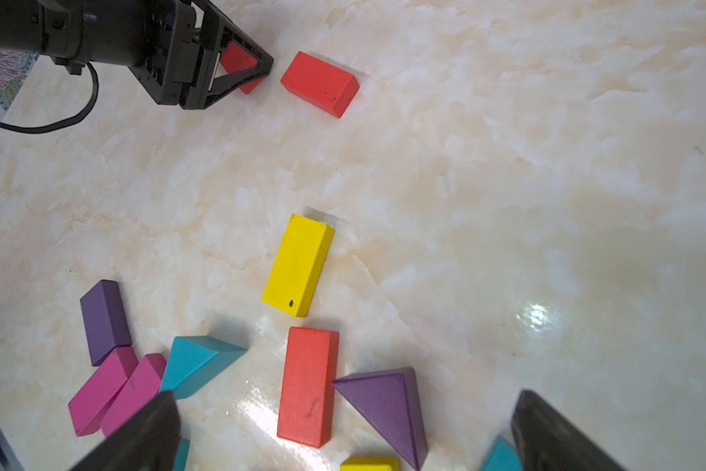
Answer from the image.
Input: is the purple brick at pixel (105, 323) over 2 inches wide
Output: no
Input: Please work out how wide the yellow brick at pixel (299, 261) is.
Output: 1.3 inches
Input: how long is the purple brick at pixel (105, 323) actually, not in the image
Output: 2.3 inches
Input: Please determine how far apart the yellow brick at pixel (299, 261) and the purple brick at pixel (105, 323) are.
Output: 7.2 inches
